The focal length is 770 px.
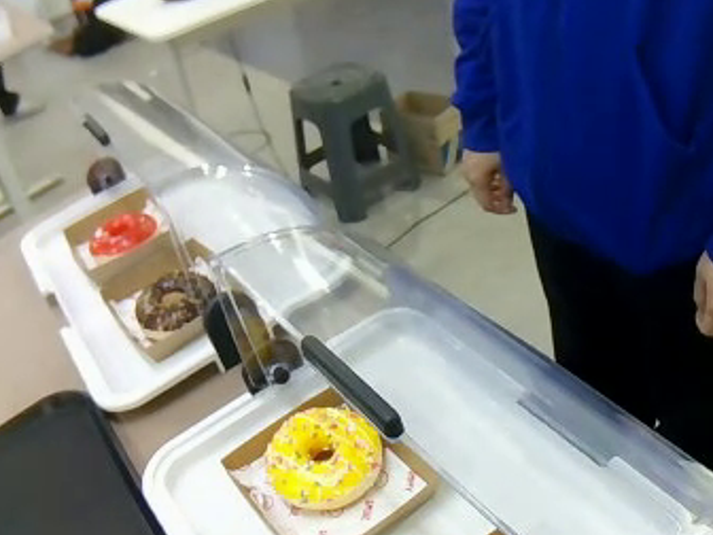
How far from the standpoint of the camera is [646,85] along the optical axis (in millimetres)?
653

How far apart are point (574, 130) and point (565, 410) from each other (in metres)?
0.356

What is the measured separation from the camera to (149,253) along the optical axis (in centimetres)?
92.2

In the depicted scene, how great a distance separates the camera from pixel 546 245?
3.239 ft

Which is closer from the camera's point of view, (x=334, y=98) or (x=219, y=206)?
(x=219, y=206)

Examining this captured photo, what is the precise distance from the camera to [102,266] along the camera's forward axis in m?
0.912

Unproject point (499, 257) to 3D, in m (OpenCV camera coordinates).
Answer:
(0.427, -0.030, 2.276)

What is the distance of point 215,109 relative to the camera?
137.73 inches

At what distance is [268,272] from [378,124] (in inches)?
89.87

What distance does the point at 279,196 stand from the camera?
0.721m

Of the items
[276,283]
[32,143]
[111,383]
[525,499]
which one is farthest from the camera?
[32,143]

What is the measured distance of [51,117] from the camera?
3.818m

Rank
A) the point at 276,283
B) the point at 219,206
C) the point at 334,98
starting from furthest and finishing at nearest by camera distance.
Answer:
the point at 334,98 → the point at 219,206 → the point at 276,283

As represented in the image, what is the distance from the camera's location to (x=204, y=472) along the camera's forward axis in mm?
648

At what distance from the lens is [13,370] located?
848 millimetres

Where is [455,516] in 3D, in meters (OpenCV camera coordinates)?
(0.072, 0.188, 0.556)

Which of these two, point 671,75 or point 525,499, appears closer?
point 525,499

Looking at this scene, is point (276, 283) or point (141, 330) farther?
point (141, 330)

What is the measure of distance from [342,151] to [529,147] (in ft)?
5.844

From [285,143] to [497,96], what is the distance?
2.291 metres

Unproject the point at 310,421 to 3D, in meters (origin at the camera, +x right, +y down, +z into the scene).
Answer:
(-0.039, 0.126, 0.625)

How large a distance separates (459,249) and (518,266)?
21.6 centimetres

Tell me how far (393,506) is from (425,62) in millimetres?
3107
